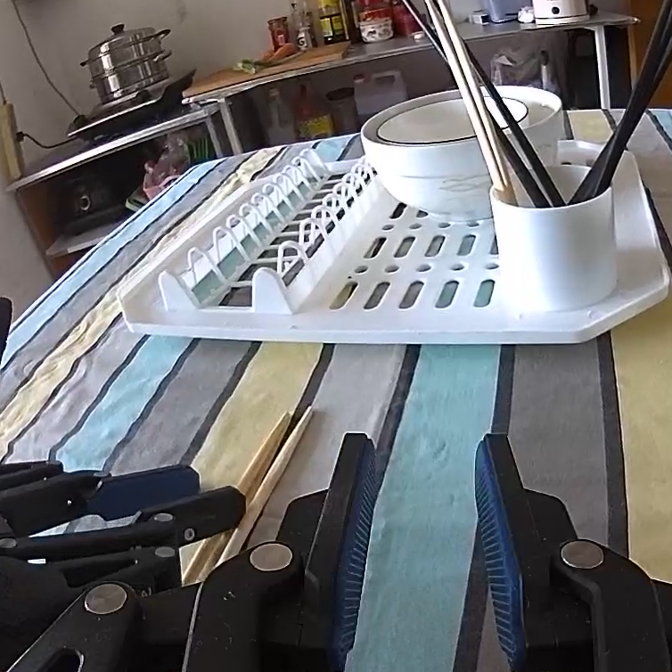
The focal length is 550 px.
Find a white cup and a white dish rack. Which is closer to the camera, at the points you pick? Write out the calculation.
White cup: at (555, 252), depth: about 27.2 cm
White dish rack: at (426, 273), depth: about 35.7 cm
Compare the depths: 27.2 < 35.7
Closer to the camera: white cup
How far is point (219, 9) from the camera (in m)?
1.521
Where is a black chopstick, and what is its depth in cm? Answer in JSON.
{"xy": [530, 172], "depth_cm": 30.5}
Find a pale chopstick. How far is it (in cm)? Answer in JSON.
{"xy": [292, 441], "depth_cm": 25.8}
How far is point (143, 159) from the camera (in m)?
1.458
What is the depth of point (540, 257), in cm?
27.7
